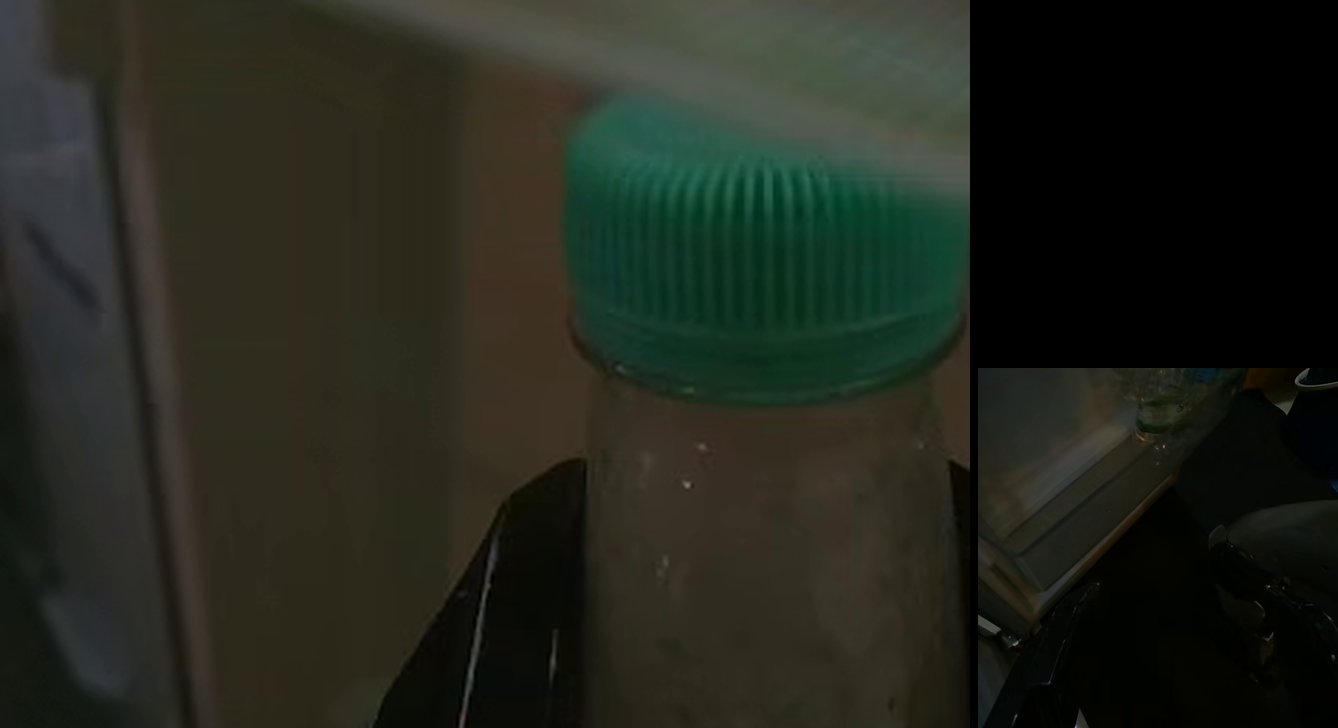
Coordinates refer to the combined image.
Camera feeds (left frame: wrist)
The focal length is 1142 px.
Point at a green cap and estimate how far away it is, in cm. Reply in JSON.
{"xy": [765, 244], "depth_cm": 6.9}
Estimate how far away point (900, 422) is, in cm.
7.5
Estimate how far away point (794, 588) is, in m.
0.07
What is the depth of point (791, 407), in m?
0.07
